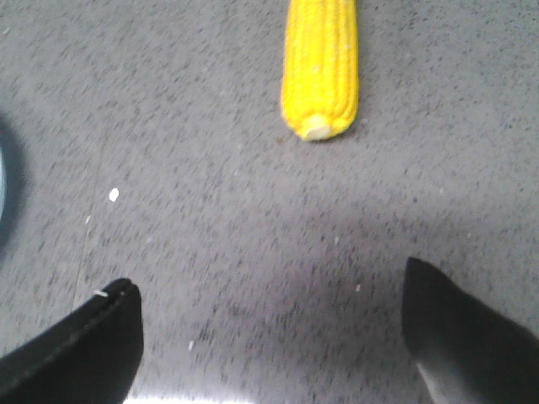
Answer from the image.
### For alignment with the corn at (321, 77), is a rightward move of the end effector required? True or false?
true

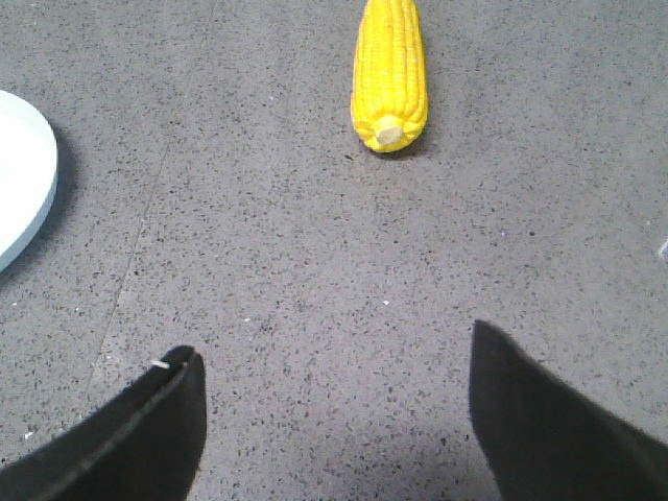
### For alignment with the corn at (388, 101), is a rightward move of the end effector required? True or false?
true

